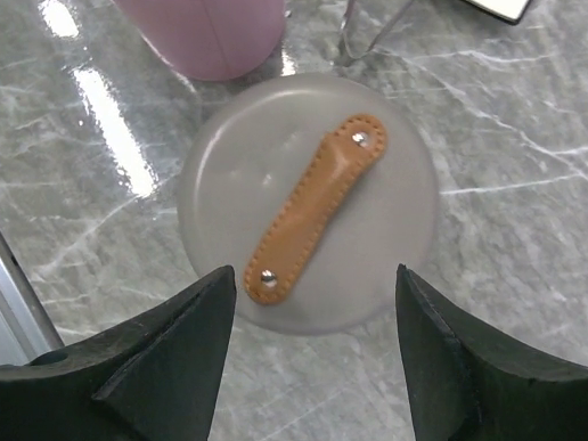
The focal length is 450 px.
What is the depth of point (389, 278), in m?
0.18
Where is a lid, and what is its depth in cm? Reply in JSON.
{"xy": [250, 155], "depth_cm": 17.2}
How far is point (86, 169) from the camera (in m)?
0.32
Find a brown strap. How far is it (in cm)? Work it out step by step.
Position in the image: (349, 149)
Edges: (251, 298), (372, 116)
Size in the image = √((372 − 251)² + (298 − 116)²) = 219 px
Actual size ≈ 8.4 cm
Depth = focal length × actual size / size in the image = 450 × 8.4 / 219 = 17.3 cm
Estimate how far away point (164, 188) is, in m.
0.33
